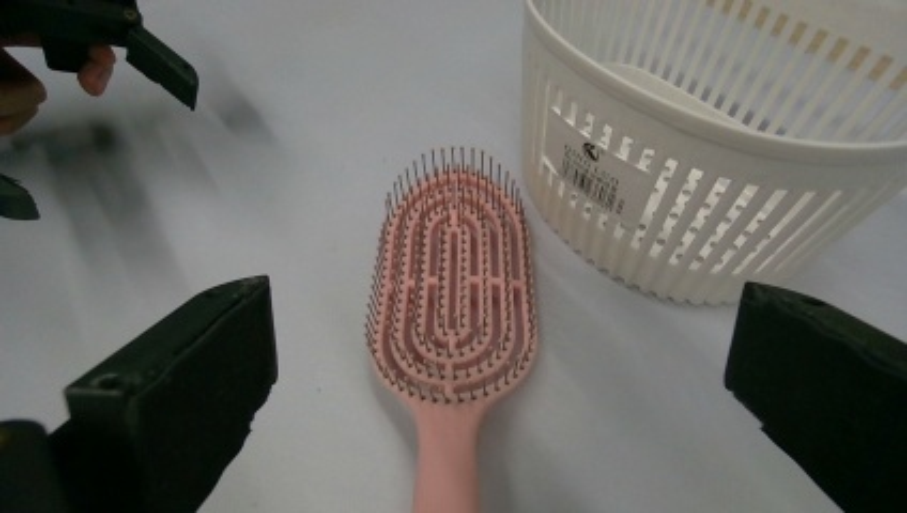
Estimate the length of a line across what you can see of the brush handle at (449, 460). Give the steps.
Actual size ≈ 1.9 cm
Endpoints: (421, 460), (476, 461)
Size in pixels = √((476 − 421)² + (461 − 460)²) = 55 px
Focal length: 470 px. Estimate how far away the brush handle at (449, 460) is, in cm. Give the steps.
Depth = focal length × actual size / size in pixels = 470 × 1.9 / 55 = 16.2 cm
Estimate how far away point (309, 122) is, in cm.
29.7
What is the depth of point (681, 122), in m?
0.13
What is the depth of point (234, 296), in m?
0.08
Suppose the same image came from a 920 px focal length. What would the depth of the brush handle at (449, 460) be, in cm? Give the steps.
Depth = focal length × actual size / size in pixels = 920 × 1.9 / 55 = 31.8 cm
